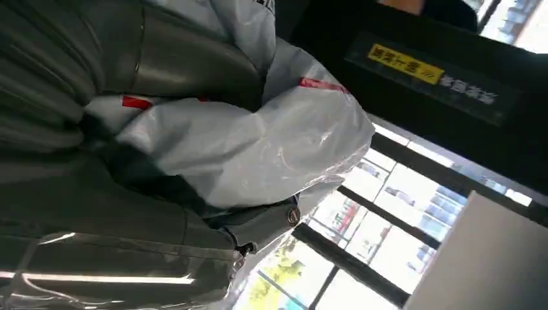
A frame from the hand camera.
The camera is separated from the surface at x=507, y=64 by 32.4 centimetres.
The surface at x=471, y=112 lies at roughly 32.9 centimetres from the camera.
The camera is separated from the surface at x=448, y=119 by 33.7 centimetres.
